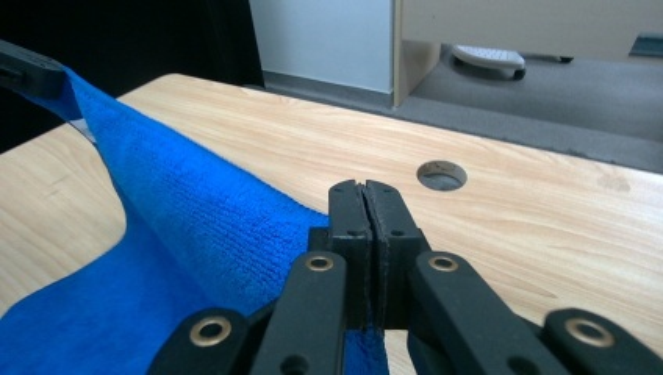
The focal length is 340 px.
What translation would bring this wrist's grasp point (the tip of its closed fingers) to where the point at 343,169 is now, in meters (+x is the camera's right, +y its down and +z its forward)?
(0.005, -0.026, 0.261)

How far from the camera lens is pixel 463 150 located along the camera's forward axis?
378 mm

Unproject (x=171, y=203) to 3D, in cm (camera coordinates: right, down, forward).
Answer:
(-8.0, 0.8, 16.9)

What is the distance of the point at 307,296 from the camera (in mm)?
60

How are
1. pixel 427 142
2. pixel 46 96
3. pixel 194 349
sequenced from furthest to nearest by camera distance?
pixel 427 142, pixel 46 96, pixel 194 349

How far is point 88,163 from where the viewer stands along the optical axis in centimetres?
43.5

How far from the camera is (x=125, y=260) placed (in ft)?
0.996

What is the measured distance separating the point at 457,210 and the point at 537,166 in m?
0.110

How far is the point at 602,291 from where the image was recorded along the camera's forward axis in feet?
0.789

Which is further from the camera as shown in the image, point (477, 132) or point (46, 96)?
point (477, 132)

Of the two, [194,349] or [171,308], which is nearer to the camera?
[194,349]

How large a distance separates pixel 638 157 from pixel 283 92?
5.018ft

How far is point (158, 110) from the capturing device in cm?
53.2

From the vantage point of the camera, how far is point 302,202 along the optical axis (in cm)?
34.0

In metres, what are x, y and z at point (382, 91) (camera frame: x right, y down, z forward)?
(0.244, -0.455, 1.614)

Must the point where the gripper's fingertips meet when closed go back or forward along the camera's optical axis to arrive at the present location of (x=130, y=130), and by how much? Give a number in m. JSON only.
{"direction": "forward", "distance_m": 0.080}

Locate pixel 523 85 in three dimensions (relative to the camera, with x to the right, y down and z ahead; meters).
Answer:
(0.951, -0.505, 1.672)

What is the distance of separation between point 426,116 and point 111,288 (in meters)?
1.467

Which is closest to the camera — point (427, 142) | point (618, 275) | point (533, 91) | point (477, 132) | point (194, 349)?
point (194, 349)

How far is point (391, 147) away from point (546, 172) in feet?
0.524

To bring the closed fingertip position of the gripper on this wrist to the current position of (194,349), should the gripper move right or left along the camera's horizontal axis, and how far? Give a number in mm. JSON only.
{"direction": "left", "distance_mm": 29}

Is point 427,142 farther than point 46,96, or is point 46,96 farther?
point 427,142

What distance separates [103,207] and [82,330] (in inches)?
6.01

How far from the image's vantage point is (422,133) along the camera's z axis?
1.351ft

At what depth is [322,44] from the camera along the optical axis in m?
1.625

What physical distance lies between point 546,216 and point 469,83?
163.2cm

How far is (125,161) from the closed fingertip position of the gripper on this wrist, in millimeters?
144
